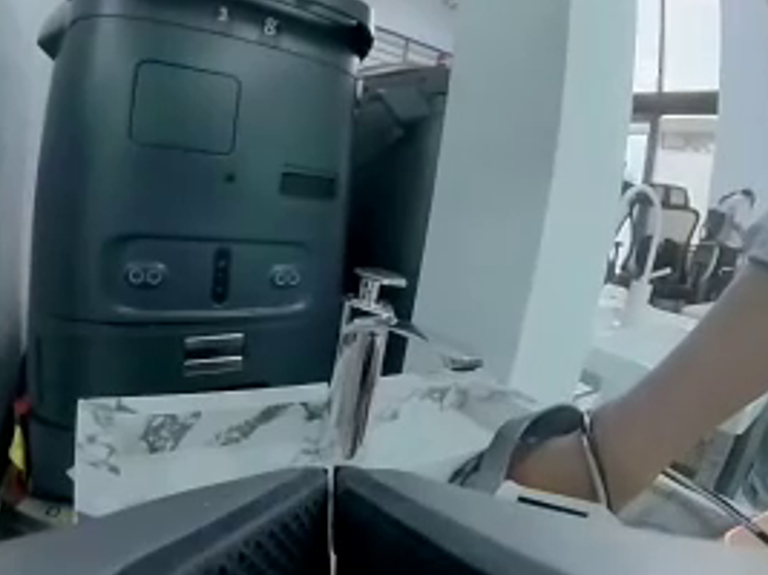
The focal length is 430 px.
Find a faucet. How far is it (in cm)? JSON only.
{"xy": [360, 352], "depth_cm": 35.6}
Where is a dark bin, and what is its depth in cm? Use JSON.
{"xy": [185, 188], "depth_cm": 63.7}
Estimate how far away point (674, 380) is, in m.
0.223
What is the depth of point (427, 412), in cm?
47.9
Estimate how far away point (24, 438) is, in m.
0.642
